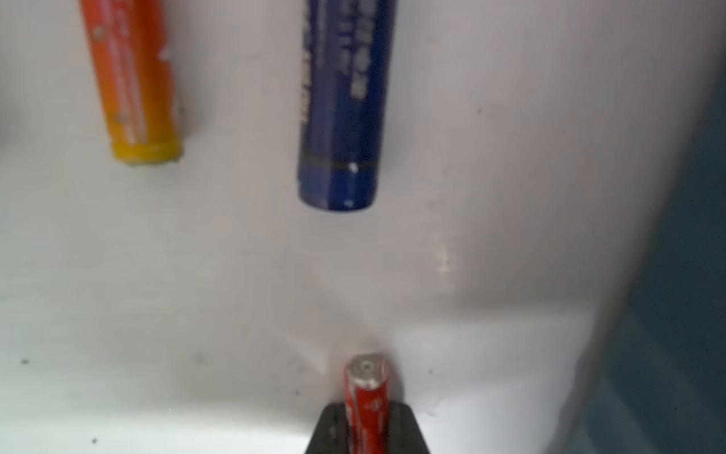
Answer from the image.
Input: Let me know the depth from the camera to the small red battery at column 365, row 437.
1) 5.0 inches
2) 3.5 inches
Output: 2
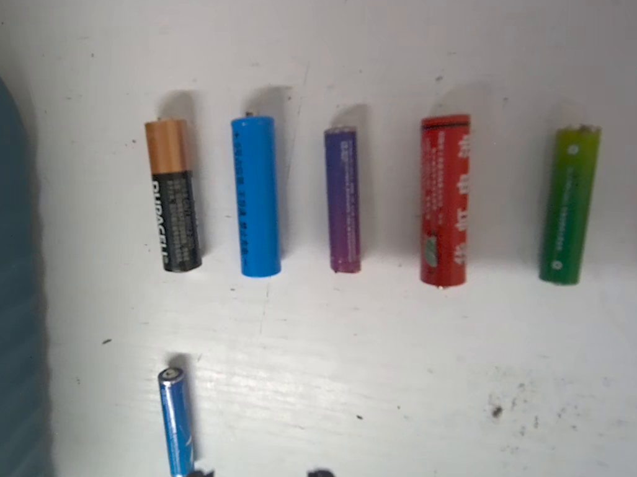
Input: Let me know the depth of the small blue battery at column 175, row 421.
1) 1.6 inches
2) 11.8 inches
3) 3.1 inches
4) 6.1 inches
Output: 4
